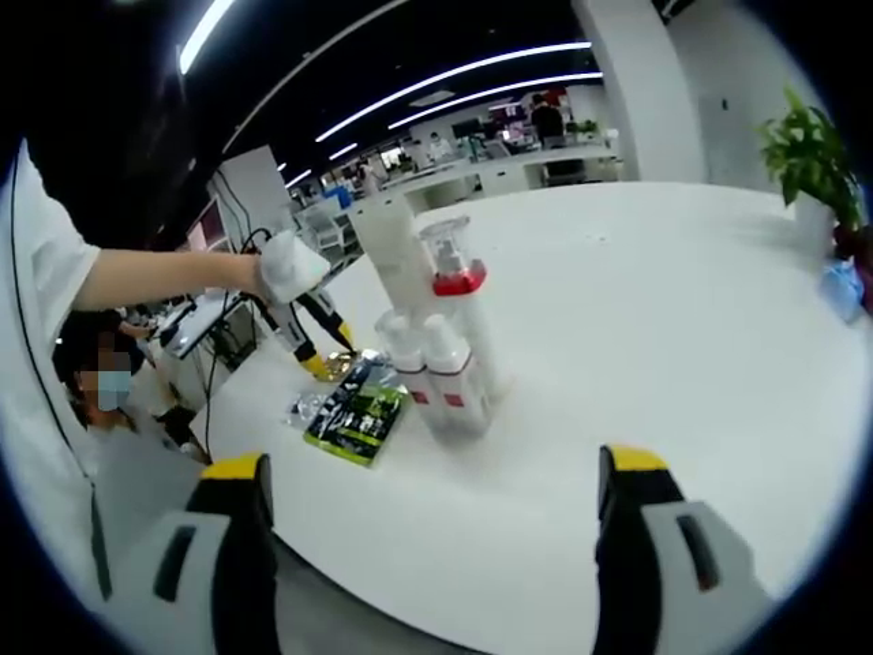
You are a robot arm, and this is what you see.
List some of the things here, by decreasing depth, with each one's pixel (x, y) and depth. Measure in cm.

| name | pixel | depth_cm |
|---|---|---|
| black computer monitor | [465, 128] | 403.6 |
| white bottle | [404, 348] | 20.3 |
| white bottle | [452, 366] | 19.5 |

